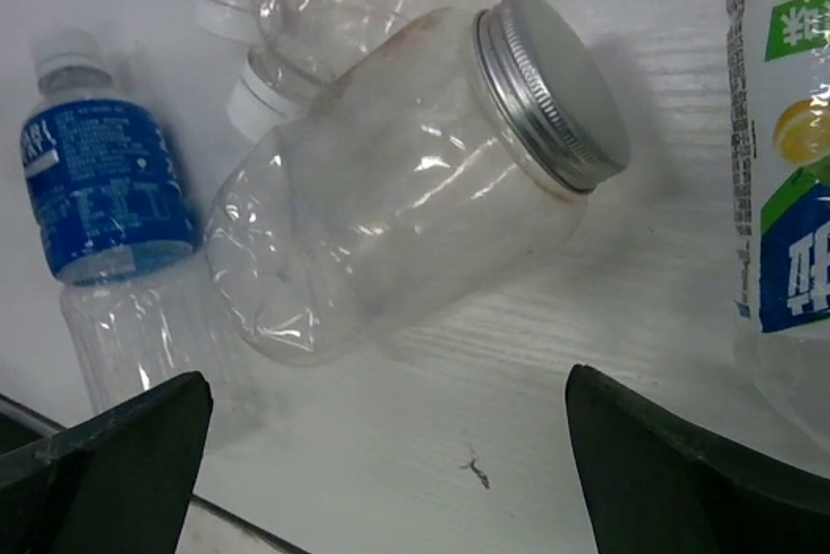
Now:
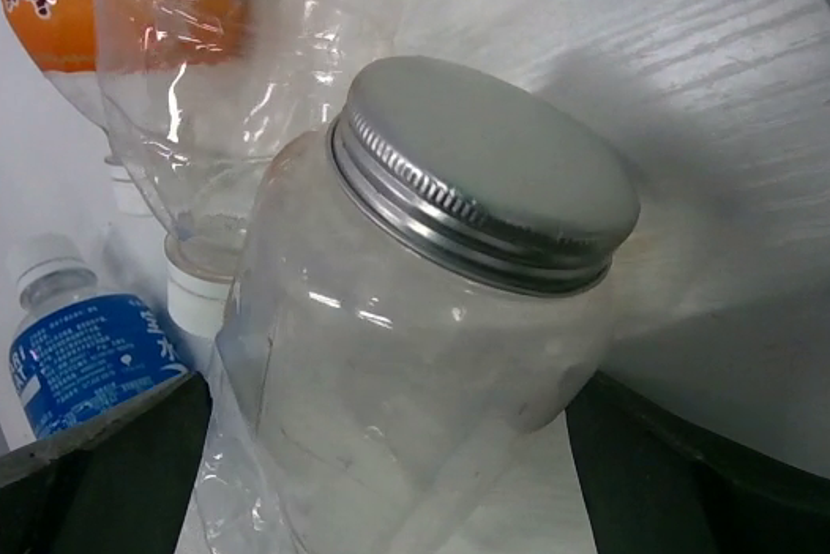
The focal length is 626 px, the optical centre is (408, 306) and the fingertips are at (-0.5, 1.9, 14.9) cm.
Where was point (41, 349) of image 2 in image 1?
[66, 128]
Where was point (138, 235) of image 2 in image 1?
[165, 59]
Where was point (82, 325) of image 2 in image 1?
[108, 120]
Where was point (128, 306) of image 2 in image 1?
[146, 119]
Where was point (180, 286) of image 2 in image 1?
[252, 92]
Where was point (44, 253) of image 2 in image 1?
[75, 46]
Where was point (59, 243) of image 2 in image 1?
[90, 42]
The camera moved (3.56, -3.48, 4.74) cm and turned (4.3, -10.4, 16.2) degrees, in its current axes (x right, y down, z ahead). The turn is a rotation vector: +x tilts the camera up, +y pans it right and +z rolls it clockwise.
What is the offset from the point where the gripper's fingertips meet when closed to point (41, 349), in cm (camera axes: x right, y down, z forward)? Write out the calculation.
Same point in image 1: (66, 128)
Lens distortion: small
Corrected for the turn = (66, 128) rotated by (-4.3, 10.4, -16.2) degrees = (178, 267)
Shift in x = 178 - 41 = 137 px
Pixels from centre = 178 - 408 = -230 px
Depth = (focal length × move right - pixels from centre × move ahead) / shift = (626 × 3.56 - (-230) × 4.74) / 137 = (2228.56 - (-1090.2)) / 137 = 3318.76 / 137 = 24.2 cm
Right of the camera = (x - centre x) × depth / focal length = (41 - 408) × 24.2 / 626 = -14.2 cm
Down from the camera = (y - centre y) × depth / focal length = (349 - 306) × 24.2 / 626 = 1.7 cm
Offset = (right, down, depth) - fingertips = (-14.2, 1.7, 24.2) - (-0.5, 1.9, 14.9) = (-13.7, -0.2, 9.3) cm
Would the fingertips close on that exact spot? no
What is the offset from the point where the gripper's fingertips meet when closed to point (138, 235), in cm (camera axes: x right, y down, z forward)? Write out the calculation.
Same point in image 1: (165, 59)
Lens distortion: small
Corrected for the turn = (165, 59) rotated by (-4.3, 10.4, -16.2) degrees = (244, 179)
Shift in x = 244 - 138 = 106 px
Pixels from centre = 244 - 408 = -164 px
Depth = (focal length × move right - pixels from centre × move ahead) / shift = (626 × 3.56 - (-164) × 4.74) / 106 = (2228.56 - (-777.36)) / 106 = 3005.92 / 106 = 28.4 cm
Right of the camera ≈ -12.4 cm
Down from the camera ≈ -3.2 cm
Offset = (right, down, depth) - fingertips = (-12.4, -3.2, 28.4) - (-0.5, 1.9, 14.9) = (-11.9, -5.1, 13.5) cm
Would the fingertips close on that exact spot? no
